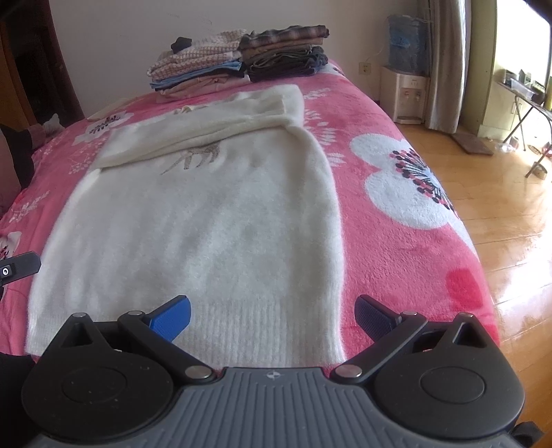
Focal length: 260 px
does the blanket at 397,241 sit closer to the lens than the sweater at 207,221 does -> yes
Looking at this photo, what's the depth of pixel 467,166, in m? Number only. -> 1.118
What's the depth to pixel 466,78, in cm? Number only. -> 104.6
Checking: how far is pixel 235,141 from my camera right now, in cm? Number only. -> 39.1
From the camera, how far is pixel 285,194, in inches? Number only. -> 11.2
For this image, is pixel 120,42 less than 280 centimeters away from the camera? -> yes
